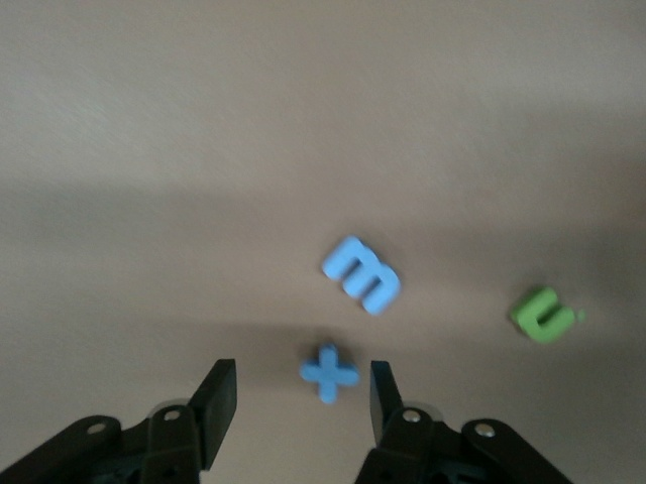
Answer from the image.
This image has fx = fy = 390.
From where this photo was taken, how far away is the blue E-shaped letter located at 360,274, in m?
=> 0.193 metres
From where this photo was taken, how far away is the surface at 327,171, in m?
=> 0.194 metres
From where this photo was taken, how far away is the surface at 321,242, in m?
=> 0.199 metres
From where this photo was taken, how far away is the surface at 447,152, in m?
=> 0.193 metres
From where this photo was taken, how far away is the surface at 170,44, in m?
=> 0.183 metres
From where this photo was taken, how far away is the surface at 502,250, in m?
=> 0.200 metres
